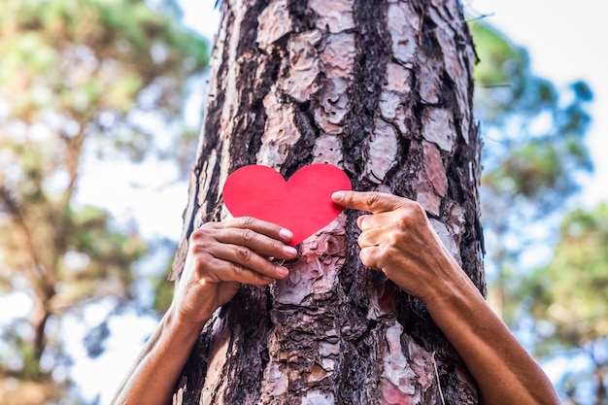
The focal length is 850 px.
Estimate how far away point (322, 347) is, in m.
0.78
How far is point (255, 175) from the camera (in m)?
0.85
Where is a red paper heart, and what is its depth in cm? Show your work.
Pixel: (287, 196)
Edge pixels: (223, 193), (349, 189)
Size in pixels = sqrt((349 - 223)^2 + (193 - 189)^2) = 126 px
Physical size ≈ 12.3 cm
Distance = focal length * physical size / size in pixels = 850 * 12.3 / 126 = 83.0 cm
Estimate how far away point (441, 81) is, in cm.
97.6
